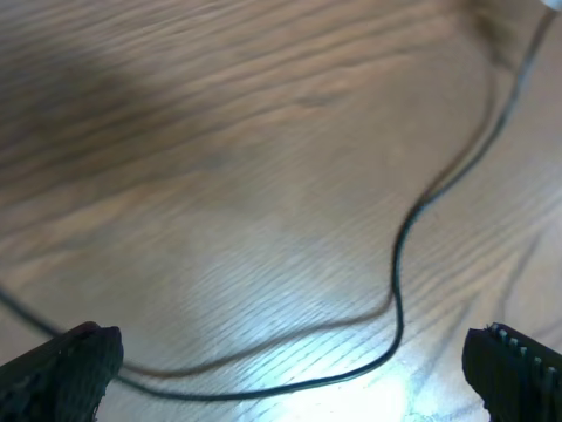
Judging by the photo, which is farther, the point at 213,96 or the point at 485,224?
the point at 485,224

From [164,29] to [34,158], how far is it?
4.37 inches

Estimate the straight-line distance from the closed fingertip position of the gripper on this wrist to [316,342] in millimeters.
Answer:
166

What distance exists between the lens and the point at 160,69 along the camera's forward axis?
9.52 inches

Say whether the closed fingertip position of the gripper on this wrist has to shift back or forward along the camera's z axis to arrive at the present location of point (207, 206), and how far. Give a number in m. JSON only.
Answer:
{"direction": "forward", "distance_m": 0.146}

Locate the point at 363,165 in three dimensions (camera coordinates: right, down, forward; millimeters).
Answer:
(59, -32, 271)

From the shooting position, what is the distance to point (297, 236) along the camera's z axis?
25.4cm

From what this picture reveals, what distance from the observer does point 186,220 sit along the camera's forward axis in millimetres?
238

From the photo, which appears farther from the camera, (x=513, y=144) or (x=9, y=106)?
(x=513, y=144)

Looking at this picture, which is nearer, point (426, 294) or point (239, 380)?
point (239, 380)

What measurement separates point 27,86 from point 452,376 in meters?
0.338

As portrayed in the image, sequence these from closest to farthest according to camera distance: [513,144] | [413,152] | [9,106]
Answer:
[9,106] < [413,152] < [513,144]

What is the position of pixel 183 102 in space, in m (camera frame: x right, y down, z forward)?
(-0.062, -0.069, 0.244)

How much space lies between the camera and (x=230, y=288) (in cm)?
24.1

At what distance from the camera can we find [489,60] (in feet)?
1.013

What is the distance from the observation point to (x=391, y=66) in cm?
28.4

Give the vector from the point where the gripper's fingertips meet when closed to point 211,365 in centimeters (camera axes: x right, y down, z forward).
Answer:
(-4.5, 6.0, 13.9)

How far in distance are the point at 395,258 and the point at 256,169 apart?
0.117m

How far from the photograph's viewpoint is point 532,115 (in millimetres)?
315

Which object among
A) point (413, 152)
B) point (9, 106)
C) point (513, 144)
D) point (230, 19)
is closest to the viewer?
point (9, 106)

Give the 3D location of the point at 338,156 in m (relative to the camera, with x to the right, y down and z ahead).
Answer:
(0.041, -0.038, 0.267)

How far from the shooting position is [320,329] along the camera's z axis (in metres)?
0.253

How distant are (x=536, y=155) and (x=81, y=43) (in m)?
0.351

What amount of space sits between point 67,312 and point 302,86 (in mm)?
203

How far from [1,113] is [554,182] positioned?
0.405m

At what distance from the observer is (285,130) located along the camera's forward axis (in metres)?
0.259

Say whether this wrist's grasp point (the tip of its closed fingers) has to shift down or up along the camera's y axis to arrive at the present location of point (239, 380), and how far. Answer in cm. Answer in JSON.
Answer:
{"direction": "down", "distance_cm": 7.2}
